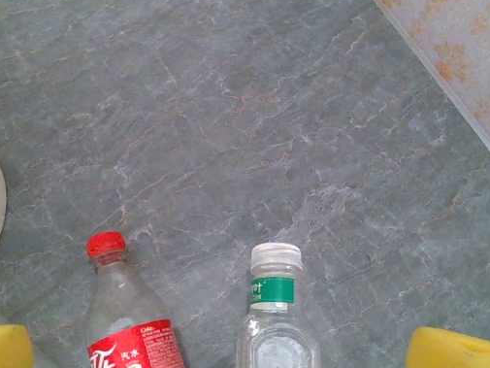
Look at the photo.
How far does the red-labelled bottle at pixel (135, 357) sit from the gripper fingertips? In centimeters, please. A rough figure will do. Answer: 18 centimetres away.
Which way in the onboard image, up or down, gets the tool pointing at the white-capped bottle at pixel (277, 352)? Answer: Head down to aim at the white-capped bottle at pixel (277, 352).
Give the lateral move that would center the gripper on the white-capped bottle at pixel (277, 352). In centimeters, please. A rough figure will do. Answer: Looks like 4 centimetres to the right.
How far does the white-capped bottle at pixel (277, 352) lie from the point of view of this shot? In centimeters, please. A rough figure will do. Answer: 25 centimetres, roughly.
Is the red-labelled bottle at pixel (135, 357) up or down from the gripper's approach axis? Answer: For pointing at the red-labelled bottle at pixel (135, 357), the required vertical shift in the gripper's frame is down.
